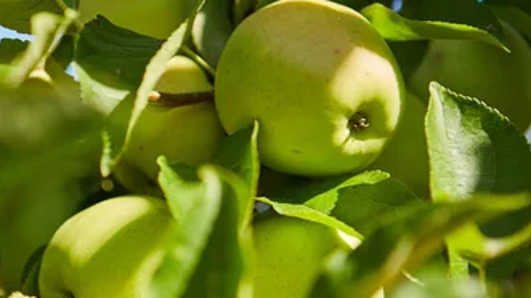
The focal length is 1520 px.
Input: Let me know the depth of the ripe green apple near x=310, y=87. (in metres) Use a full sentence.
Output: From where the picture was taken, the ripe green apple near x=310, y=87 is about 0.599 m away.
Input: 0.038 m wide hole, the ripe green apple near x=310, y=87 pass or not
True or false?
Output: false
Input: Please estimate how far the dark green leaf near x=202, y=295 lies from the ripe green apple near x=310, y=87. (in metres) Use a full sentence.
Output: The estimated distance from the ripe green apple near x=310, y=87 to the dark green leaf near x=202, y=295 is 0.152 m.
